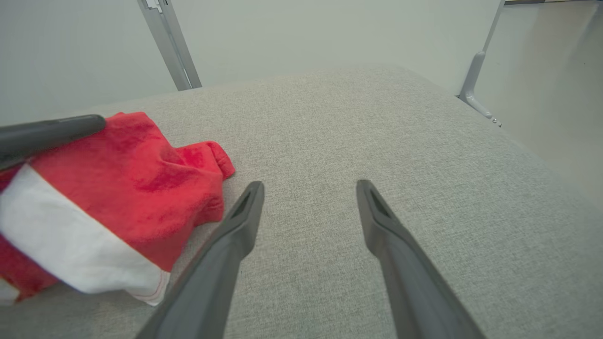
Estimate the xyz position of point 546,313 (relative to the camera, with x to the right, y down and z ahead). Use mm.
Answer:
(155, 92, 135)

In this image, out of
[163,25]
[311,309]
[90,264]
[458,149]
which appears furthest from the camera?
[163,25]

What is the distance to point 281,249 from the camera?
0.569 feet

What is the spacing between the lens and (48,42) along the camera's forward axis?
0.522 metres

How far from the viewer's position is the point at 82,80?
594 millimetres

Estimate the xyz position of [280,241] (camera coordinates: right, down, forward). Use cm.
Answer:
(-1.6, 5.7, 17.8)

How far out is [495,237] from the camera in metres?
0.173

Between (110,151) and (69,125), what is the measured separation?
0.025m

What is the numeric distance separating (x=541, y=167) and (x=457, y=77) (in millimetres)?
814

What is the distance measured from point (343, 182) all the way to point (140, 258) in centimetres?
16.1

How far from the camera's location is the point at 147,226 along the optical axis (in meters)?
0.136

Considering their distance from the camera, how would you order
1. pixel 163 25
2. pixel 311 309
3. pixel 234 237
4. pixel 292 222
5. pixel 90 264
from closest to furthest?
pixel 234 237 → pixel 90 264 → pixel 311 309 → pixel 292 222 → pixel 163 25

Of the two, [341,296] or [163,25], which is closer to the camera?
[341,296]

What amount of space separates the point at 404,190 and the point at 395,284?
0.503 feet

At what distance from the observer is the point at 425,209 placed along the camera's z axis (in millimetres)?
192

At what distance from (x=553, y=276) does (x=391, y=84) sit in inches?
11.68

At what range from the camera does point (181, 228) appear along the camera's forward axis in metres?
0.153

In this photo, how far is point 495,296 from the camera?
0.473 feet

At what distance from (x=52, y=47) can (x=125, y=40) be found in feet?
0.578

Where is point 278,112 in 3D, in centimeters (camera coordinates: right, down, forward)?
(-2.9, -7.4, 30.7)

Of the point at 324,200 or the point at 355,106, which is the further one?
the point at 355,106

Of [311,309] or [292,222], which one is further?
[292,222]

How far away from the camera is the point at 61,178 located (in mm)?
121
